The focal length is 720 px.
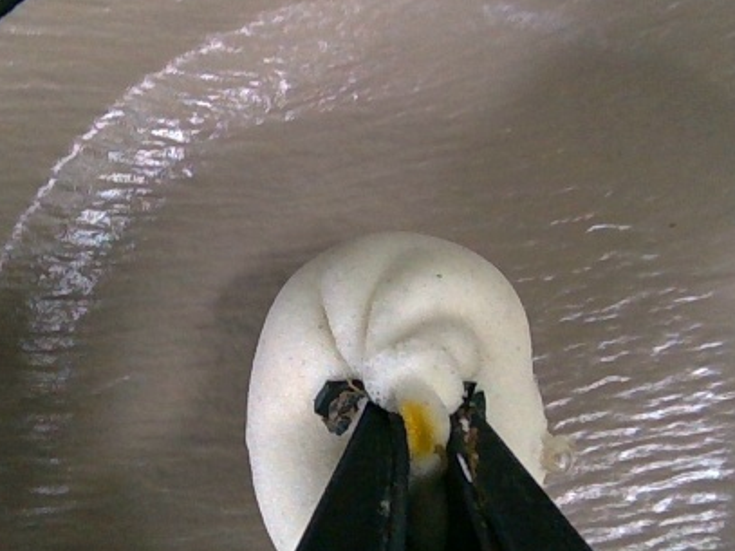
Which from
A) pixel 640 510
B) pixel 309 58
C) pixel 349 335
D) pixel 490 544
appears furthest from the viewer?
pixel 309 58

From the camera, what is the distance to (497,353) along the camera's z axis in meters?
0.101

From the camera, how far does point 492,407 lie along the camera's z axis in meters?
0.099

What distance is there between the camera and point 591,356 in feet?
0.434

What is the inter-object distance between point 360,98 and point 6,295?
3.08 inches

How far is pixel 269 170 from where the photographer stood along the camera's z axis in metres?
0.145

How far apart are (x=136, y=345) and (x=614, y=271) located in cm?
9.1

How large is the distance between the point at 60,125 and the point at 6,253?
0.088 feet

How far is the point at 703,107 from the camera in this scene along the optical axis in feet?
0.445

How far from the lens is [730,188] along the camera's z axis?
0.133 meters

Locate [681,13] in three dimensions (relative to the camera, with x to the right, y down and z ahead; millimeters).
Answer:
(58, -48, 134)

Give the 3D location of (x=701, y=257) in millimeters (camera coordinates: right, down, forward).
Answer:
(61, -3, 133)

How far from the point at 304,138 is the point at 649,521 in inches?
3.72

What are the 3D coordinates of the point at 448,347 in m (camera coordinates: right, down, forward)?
(0.010, 0.009, 0.093)

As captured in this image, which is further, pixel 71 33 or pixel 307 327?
pixel 71 33

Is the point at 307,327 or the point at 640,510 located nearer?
the point at 307,327

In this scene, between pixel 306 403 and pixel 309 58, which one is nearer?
pixel 306 403

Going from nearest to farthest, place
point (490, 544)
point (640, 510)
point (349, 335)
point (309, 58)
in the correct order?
point (490, 544), point (349, 335), point (640, 510), point (309, 58)

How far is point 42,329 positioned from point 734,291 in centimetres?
12.7

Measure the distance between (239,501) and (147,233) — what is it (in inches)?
2.13

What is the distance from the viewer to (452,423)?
88 millimetres

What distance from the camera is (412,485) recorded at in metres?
0.081

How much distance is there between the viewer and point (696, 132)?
0.136 metres
